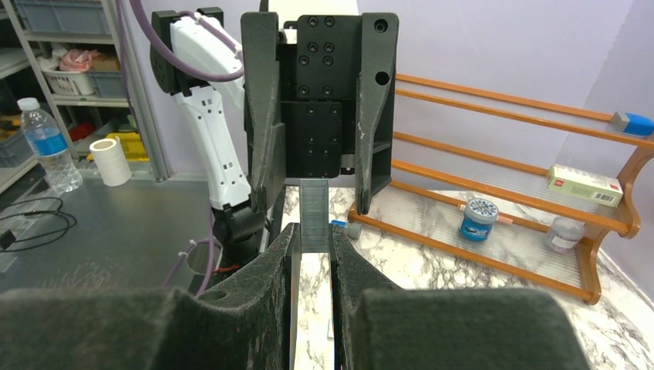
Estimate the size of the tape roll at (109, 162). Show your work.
Physical span: about 11.6 cm
Opposite edges: (101, 139), (118, 185)
Span in pixels = sqrt((118 - 101)^2 + (185 - 139)^2) = 49 px
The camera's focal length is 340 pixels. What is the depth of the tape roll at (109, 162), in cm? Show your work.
Distance = focal length * physical span / span in pixels = 340 * 11.6 / 49 = 80.5 cm
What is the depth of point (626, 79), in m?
0.690
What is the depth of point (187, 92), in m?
0.488
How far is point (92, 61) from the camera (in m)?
2.090
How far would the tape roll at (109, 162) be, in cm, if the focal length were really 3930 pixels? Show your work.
Distance = focal length * physical span / span in pixels = 3930 * 11.6 / 49 = 930.4 cm
